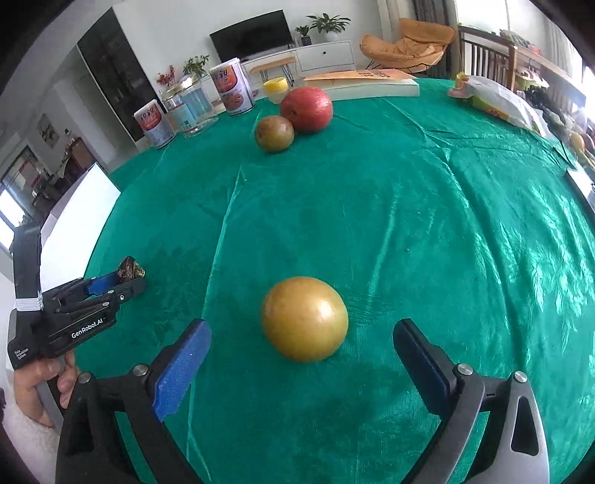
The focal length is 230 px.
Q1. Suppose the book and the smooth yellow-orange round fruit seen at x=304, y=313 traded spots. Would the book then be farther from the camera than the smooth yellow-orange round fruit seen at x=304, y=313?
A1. no

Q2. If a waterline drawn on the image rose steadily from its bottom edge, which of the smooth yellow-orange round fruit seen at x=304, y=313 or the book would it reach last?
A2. the book

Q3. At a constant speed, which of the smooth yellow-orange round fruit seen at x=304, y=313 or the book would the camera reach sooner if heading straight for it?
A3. the smooth yellow-orange round fruit

